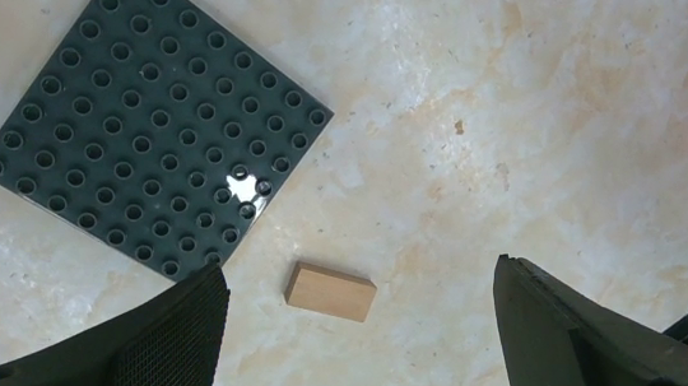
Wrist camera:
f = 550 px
Input: How far apart are the small tan block at (325, 291) and the dark grey studded plate at (161, 130) in real space, point to point?
Output: 12.8 cm
Input: I'm curious how long the small tan block is.
Output: 5.3 cm
Input: 1 cm wide hole, the small tan block pass or not
Output: No
Input: Can you estimate how wide the dark grey studded plate actually is?
Output: 12.7 cm
